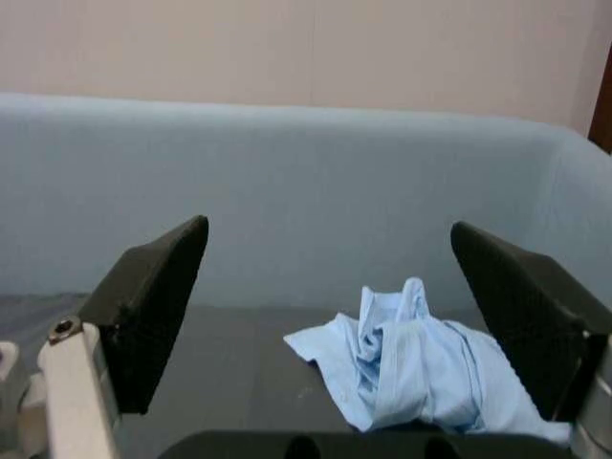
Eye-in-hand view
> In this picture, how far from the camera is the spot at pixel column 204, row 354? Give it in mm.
555
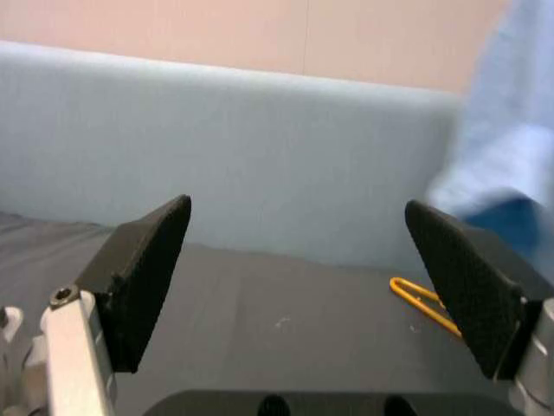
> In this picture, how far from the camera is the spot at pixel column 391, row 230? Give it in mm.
742
